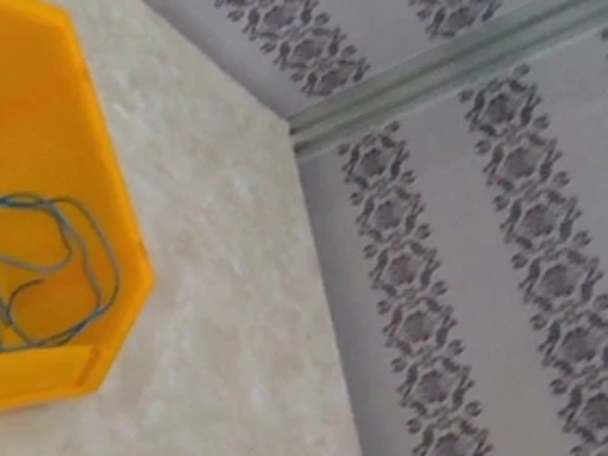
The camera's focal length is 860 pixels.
The image puts pixel column 281, row 435 at a depth of 0.636 m.
In the depth comparison of pixel column 307, row 394 and pixel column 580, row 103, the closer one is pixel column 307, row 394.
Comparing how far pixel column 116, row 111 and pixel column 465, row 394 are from the camera, the farther is pixel column 465, row 394.
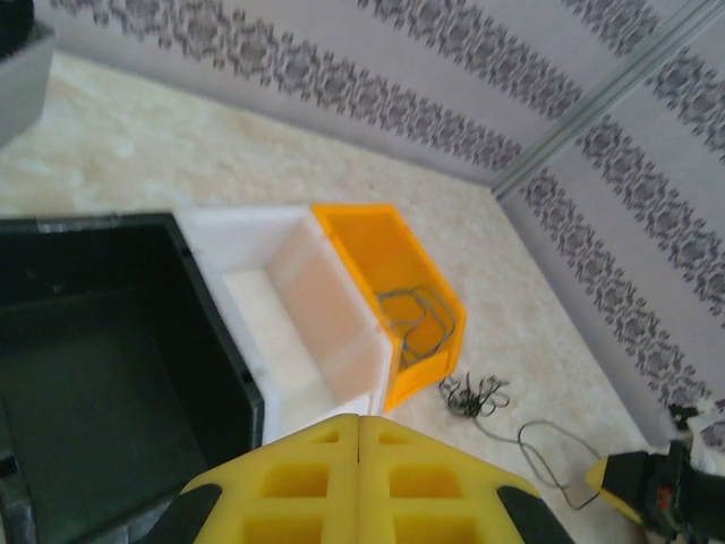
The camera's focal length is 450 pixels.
The image puts pixel column 444, row 283 at a depth of 0.440 m.
In the depth comparison of pixel column 578, row 229 and pixel column 20, row 494, the closer one is pixel column 20, row 494.
Comparing how far pixel column 636, row 298 and pixel column 321, row 330 are from the camera, the farther is pixel column 636, row 298.
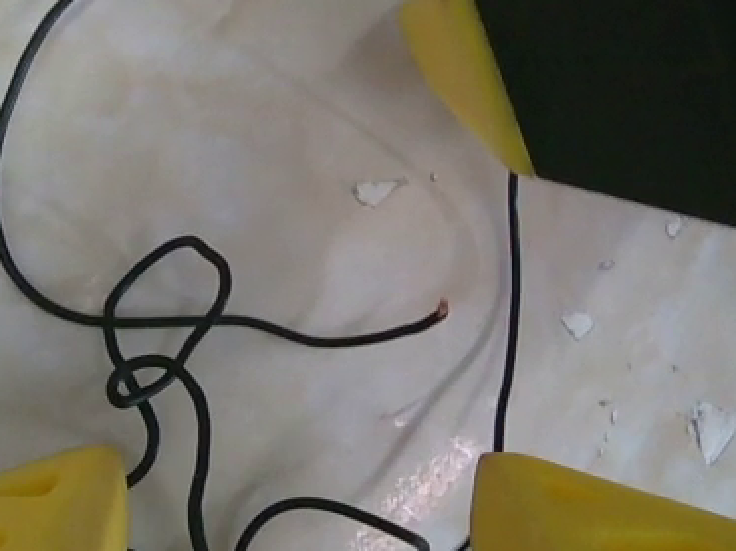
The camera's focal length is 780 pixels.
The image puts pixel column 187, row 488 at a depth of 0.134 m.
In the depth comparison of pixel column 437, row 26 and pixel column 342, row 363, the closer one is pixel column 437, row 26.
Comparing how far pixel column 175, row 96 and pixel column 391, row 14 are from the camera, the farther is pixel column 391, row 14.
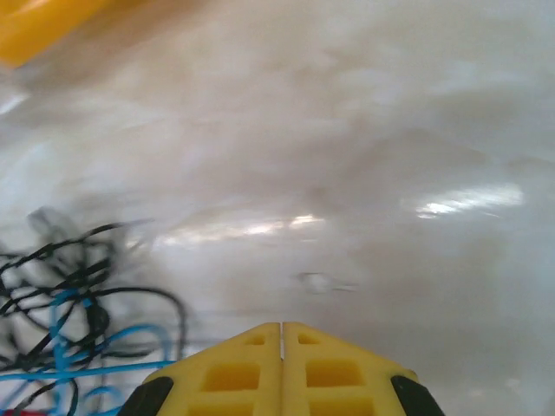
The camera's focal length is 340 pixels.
The image puts pixel column 284, row 71 at a depth of 0.112 m.
In the depth comparison of pixel column 276, row 100 and pixel column 27, row 164, the closer one is pixel column 276, row 100.
Comparing how far pixel column 515, row 368 and pixel column 11, row 152 are from the camera, the farther is pixel column 11, row 152.
